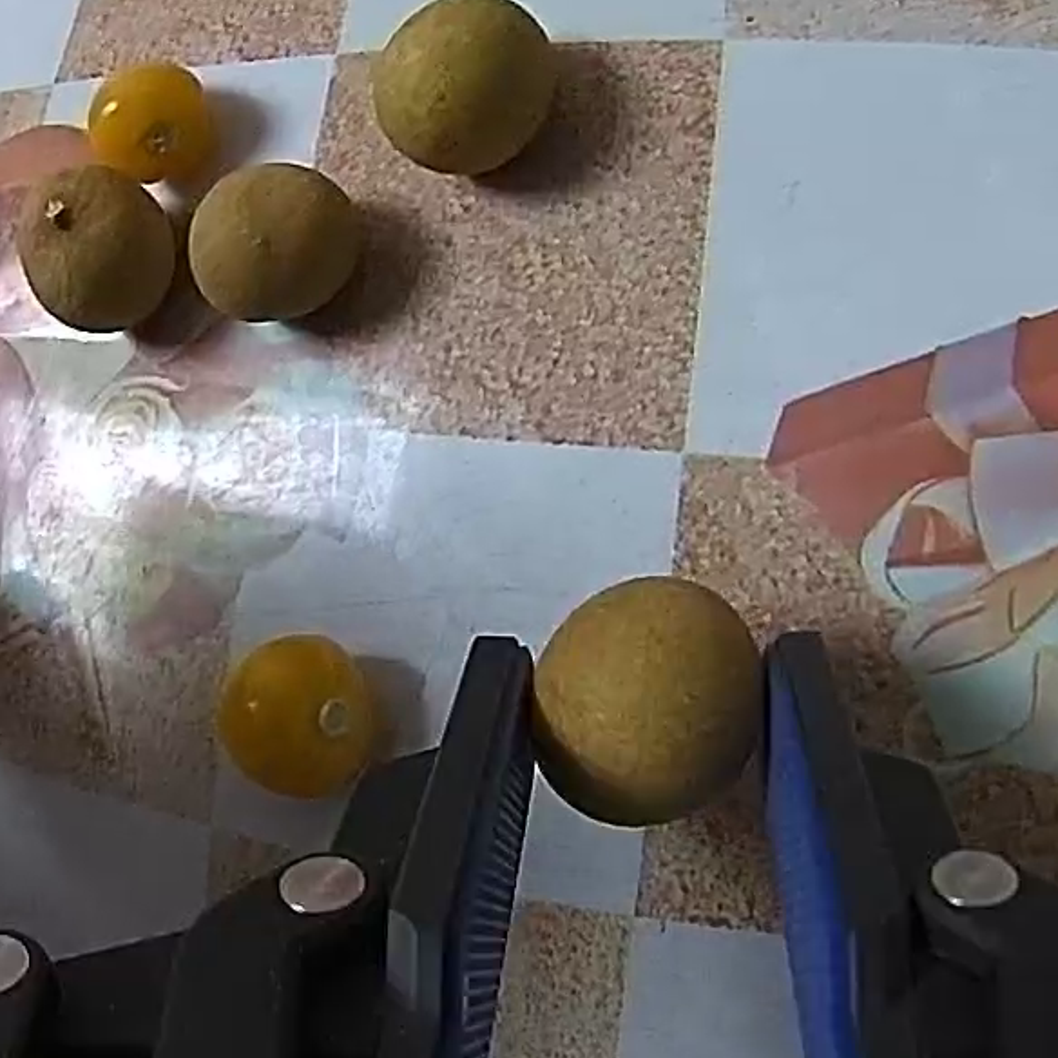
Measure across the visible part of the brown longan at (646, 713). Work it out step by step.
Physical span ≈ 2.7 cm
Opposite edges: (646, 577), (646, 827)
Span in pixels = 827 - 577 = 250 px
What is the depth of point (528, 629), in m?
0.150
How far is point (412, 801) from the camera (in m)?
0.089
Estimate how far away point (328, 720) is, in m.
0.138
